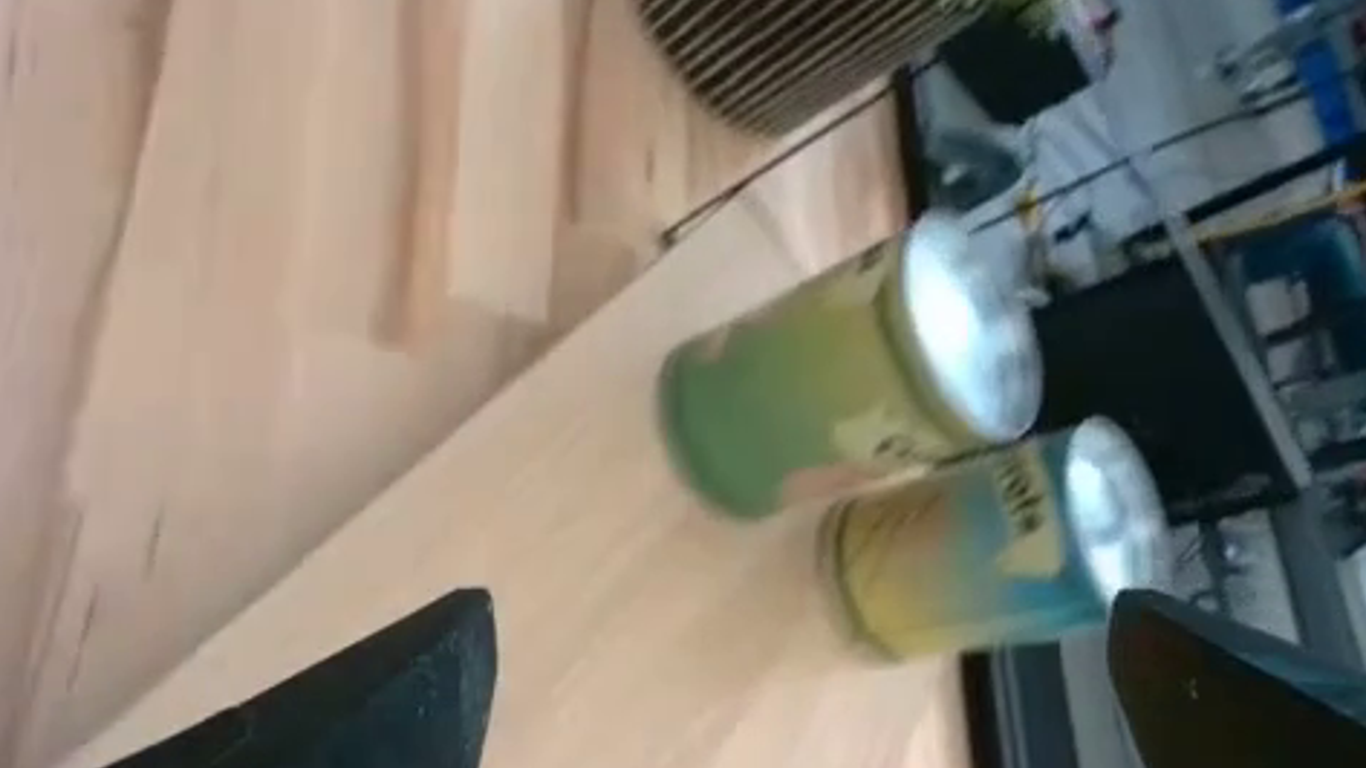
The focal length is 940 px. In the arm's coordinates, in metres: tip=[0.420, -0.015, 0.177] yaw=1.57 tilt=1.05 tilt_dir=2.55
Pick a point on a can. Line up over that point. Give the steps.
Can: at (873, 373)
Going straight down, the gripper lands at: (248, 765)
Offset right in the picture ~ 0.095 m
Offset up in the picture ~ 0.098 m
Picture right, in the arm's axes = (cos(yaw), sin(yaw)) = (cos(1.57), sin(1.57)) = (0.001, 1.000)
Picture up, in the arm's axes = (-sin(yaw), cos(yaw)) = (-1.000, 0.001)
Move = offset right * picture right + offset up * picture up = 0.095 * (0.001, 1.000) + 0.098 * (-1.000, 0.001) = (-0.098, 0.095) m
New position = tip + move = (0.420, -0.015) + (-0.098, 0.095) = (0.322, 0.080) m
Distance to move = sqrt((-0.098)**2 + 0.095**2) = 0.136 m
Lined up to begin with (within 0.02 m)? 0.136 >= 0.02, so no
